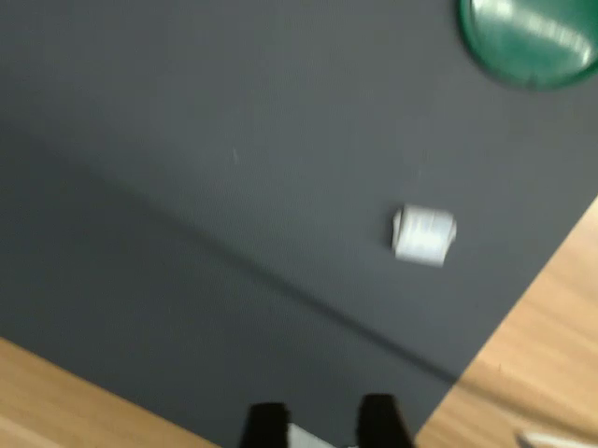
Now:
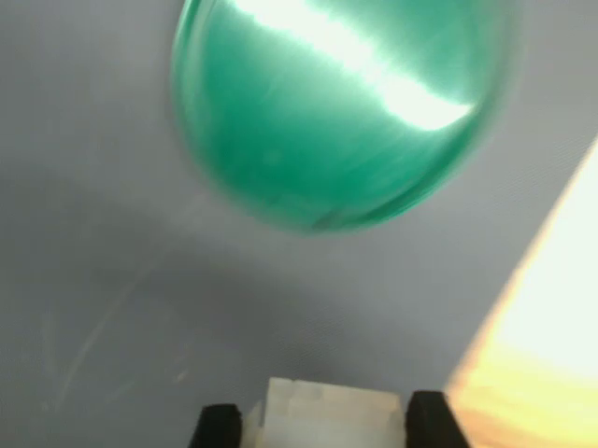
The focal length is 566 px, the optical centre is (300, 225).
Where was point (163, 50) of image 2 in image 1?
out of view
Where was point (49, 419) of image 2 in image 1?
[322, 197]
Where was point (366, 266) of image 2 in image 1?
[548, 115]
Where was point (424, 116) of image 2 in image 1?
out of view
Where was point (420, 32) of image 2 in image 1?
out of view
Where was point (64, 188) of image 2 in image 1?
[370, 36]
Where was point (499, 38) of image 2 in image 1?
out of view
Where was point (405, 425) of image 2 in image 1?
on the gripper
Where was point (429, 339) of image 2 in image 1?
[578, 172]
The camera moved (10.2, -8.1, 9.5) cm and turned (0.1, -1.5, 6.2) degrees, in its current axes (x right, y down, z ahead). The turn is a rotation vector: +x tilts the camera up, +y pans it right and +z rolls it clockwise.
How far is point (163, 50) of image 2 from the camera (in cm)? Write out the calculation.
In image 1: out of view, so can't triangulate
Depth by eye: about 16.4 cm
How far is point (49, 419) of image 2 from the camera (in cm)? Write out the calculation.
In image 1: (322, 197)
Lens distortion: small
Corrected for the turn = (322, 197) rotated by (-0.1, 1.5, -6.2) degrees = (334, 195)
Shift in x = 334 - 49 = 285 px
Pixels from centre = 334 - 300 = 34 px
Depth = (focal length * move right - pixels from centre * move ahead) / shift = (566 * 10.2 - 34 * 9.5) / 285 = (5773.2 - 323) / 285 = 5450.2 / 285 = 19.1 cm
